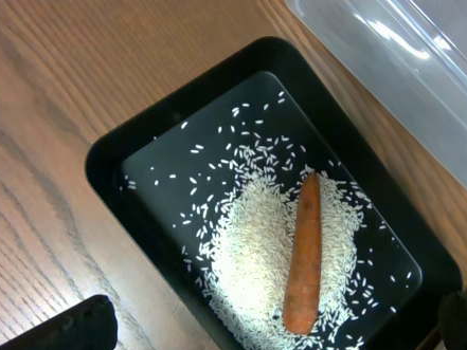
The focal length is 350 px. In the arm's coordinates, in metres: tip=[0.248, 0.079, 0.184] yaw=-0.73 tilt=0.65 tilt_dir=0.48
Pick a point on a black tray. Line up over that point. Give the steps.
Black tray: pixel (105, 158)
Going straight down, the gripper lands at: (214, 265)
Offset right in the picture: about -0.083 m
Offset up in the picture: about 0.079 m
Picture right, in the arm's axes = (cos(yaw), sin(yaw)) = (cos(-0.73), sin(-0.73)) = (0.745, -0.667)
Picture up, in the arm's axes = (-sin(yaw), cos(yaw)) = (0.667, 0.745)
Move = offset right * picture right + offset up * picture up = -0.083 * (0.745, -0.667) + 0.079 * (0.667, 0.745) = (-0.009, 0.114) m
Target = tip + move = (0.248, 0.079) + (-0.009, 0.114) = (0.239, 0.193) m
Length of the move = sqrt((-0.009)^2 + 0.114^2) = 0.114 m
Lined up before moving (within 0.02 m)? 0.114 >= 0.02, so no
